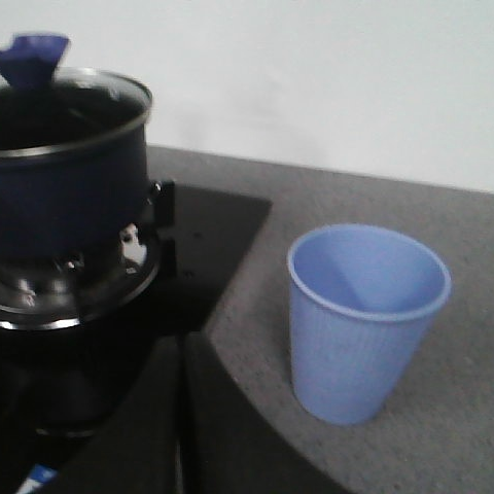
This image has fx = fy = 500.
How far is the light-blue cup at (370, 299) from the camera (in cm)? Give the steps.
Actual span ≈ 11.4 cm
Edges: (367, 225), (375, 413)
Apparent span = sqrt((375 - 367)^2 + (413 - 225)^2) = 188 px
Distance from the camera = focal length * actual span / apparent span = 500 * 11.4 / 188 = 30.3 cm
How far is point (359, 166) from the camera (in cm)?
58.5
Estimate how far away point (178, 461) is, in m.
0.096
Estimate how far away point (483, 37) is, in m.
0.481
